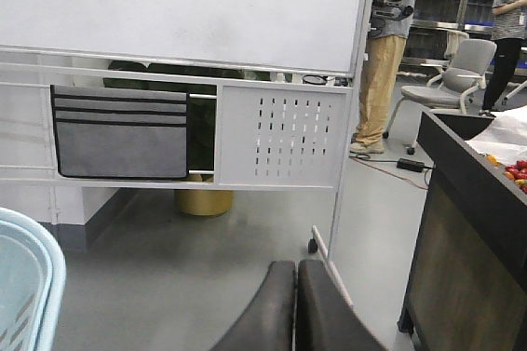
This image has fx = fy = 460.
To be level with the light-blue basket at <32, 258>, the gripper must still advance 17 cm.
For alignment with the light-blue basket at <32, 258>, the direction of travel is left.
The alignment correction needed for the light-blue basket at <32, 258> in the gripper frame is 18 cm to the left and 9 cm down.
